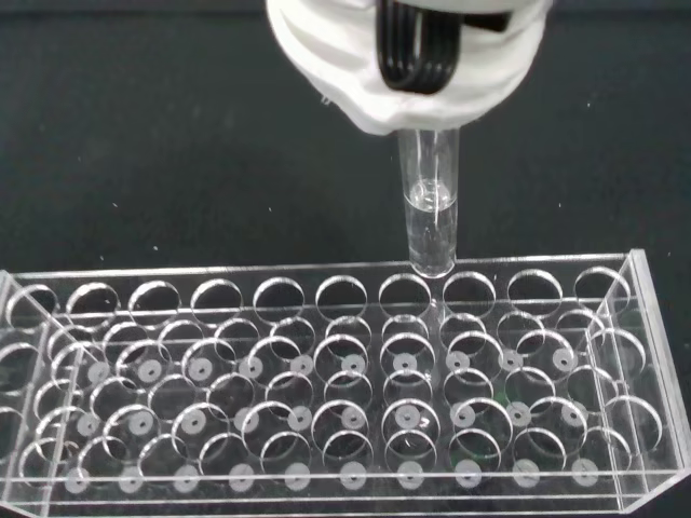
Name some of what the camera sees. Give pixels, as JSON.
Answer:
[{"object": "clear glass test tube", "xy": [430, 210]}]

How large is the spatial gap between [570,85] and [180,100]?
233 millimetres

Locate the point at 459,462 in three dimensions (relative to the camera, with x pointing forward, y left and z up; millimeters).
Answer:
(282, -47, -86)

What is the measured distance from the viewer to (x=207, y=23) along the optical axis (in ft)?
1.430

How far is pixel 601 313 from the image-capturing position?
0.308 metres

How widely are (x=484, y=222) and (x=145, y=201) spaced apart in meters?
0.184

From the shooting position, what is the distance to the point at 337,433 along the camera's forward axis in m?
0.291

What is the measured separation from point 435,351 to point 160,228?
0.529 ft

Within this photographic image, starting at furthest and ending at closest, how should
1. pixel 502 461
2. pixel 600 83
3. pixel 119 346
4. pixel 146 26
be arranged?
pixel 146 26, pixel 600 83, pixel 119 346, pixel 502 461

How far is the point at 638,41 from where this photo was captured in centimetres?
40.7

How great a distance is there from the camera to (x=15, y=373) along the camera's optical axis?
11.98 inches

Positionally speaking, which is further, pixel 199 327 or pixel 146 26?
pixel 146 26

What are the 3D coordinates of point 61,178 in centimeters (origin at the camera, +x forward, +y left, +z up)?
(37.6, 16.3, 4.6)

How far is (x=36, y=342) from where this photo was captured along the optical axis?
313 mm

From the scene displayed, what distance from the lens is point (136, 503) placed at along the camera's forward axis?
0.923 feet

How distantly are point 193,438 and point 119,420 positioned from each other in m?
0.036

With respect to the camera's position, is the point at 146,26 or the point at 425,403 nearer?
the point at 425,403

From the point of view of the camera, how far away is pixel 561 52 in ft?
1.332
